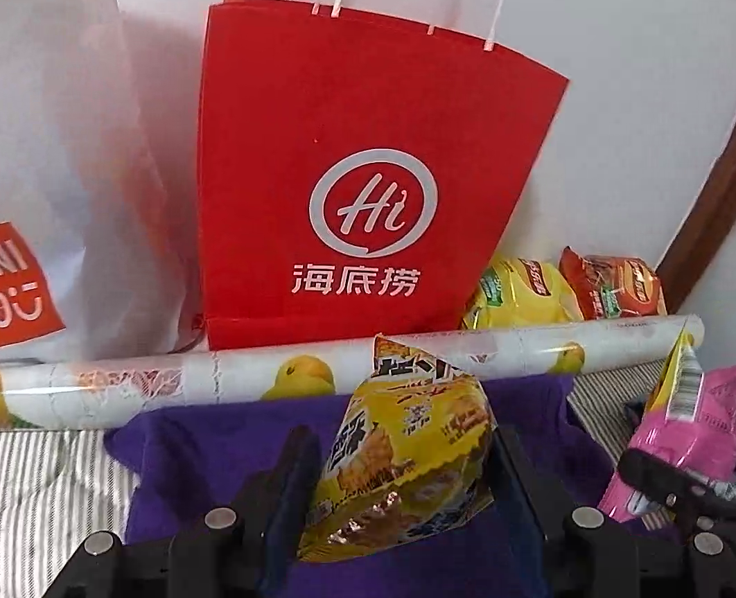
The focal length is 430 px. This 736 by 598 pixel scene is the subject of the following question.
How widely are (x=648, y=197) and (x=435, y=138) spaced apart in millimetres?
433

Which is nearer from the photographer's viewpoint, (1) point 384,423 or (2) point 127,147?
(1) point 384,423

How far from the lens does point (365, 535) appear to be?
96 millimetres

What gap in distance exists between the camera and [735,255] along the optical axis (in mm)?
490

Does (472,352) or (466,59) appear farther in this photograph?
(472,352)

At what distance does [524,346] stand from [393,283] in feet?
0.42

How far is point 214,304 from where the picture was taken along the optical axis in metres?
0.30

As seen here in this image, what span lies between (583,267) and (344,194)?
371mm

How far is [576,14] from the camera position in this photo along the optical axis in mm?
306

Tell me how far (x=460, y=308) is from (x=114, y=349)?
0.28m

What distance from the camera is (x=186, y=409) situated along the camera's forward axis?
257mm

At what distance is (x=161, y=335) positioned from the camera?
1.006 ft

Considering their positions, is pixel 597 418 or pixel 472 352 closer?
pixel 472 352

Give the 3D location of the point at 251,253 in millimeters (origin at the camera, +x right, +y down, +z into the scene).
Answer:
(-79, -31, 279)

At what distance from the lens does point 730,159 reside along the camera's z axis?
0.45m

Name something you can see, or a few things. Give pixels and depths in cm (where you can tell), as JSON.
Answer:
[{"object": "red paper bag", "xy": [368, 166], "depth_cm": 25.2}, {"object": "fruit-printed roll", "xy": [132, 393], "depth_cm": 24.4}, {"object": "yellow snack packet", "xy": [409, 457], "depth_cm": 9.4}, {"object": "striped bedding", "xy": [7, 512]}]

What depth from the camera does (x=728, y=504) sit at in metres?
0.11

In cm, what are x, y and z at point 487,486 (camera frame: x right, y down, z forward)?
(3.1, 5.0, 10.2)
